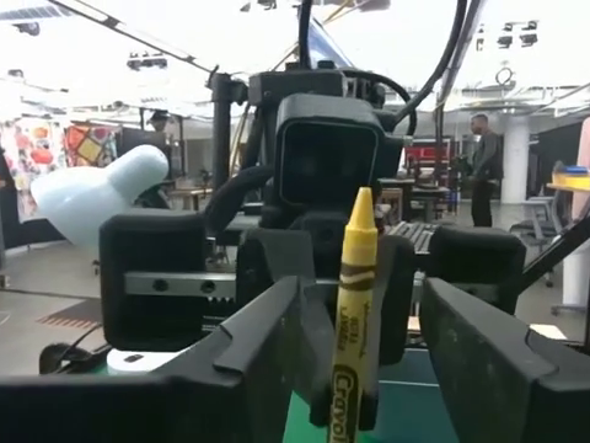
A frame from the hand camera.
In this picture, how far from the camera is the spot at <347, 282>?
0.10 m

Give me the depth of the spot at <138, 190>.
0.56 m

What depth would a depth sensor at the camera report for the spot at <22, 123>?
4.81 m

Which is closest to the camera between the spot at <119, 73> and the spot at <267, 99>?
The spot at <267, 99>

